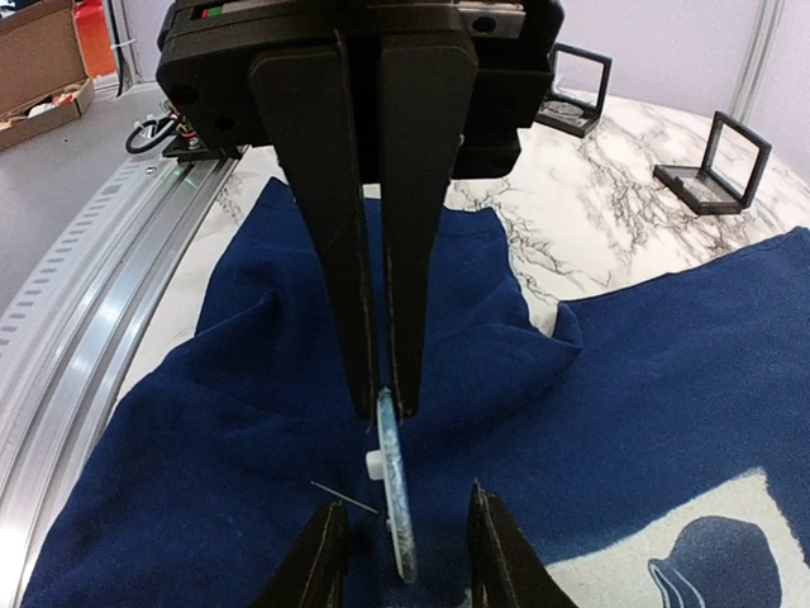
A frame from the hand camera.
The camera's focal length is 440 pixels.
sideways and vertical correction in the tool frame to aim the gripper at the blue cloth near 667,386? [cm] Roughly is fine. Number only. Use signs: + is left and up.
[-13, -3]
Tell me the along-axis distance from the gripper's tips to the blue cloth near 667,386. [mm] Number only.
82
